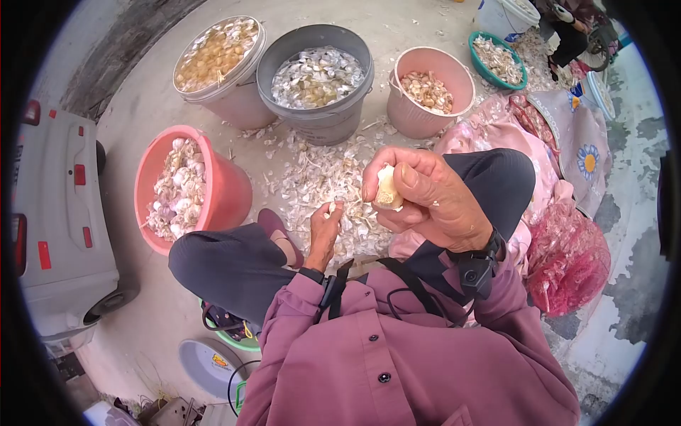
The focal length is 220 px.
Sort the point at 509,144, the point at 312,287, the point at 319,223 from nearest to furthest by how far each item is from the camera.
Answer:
the point at 312,287 → the point at 319,223 → the point at 509,144

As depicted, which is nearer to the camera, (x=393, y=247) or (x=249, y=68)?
(x=249, y=68)

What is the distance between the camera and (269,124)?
0.758 metres

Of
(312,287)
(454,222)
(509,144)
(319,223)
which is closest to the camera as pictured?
(454,222)

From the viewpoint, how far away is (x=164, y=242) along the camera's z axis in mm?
468

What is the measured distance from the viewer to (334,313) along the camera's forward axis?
0.366 m

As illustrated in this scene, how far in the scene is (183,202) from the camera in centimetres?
44.6

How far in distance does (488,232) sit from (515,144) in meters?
0.673

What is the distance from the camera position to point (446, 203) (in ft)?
0.491

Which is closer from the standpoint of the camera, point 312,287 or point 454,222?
point 454,222

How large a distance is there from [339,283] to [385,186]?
31.8 cm

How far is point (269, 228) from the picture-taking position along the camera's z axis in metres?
0.707

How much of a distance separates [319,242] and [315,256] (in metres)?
0.028

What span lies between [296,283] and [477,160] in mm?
383

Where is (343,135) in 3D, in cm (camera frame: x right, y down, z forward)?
(0.1, -23.1, 70.7)

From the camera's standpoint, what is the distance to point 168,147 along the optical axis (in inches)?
18.53

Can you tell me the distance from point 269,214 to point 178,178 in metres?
0.340

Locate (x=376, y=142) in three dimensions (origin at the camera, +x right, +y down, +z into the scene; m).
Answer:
(0.118, -0.216, 0.743)

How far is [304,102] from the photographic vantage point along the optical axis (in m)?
0.529

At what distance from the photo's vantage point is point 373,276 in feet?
1.280

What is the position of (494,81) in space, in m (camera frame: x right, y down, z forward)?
(0.669, -0.545, 0.677)

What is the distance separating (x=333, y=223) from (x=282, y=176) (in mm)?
399
